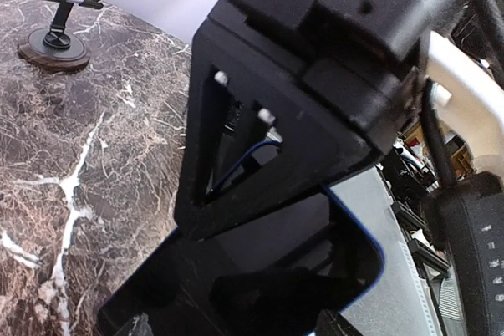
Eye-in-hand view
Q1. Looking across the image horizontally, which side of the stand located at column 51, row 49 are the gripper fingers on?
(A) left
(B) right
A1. B

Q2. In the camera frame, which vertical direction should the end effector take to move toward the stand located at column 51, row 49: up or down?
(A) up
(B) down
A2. A

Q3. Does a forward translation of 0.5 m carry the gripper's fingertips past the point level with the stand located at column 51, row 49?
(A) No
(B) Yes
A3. B

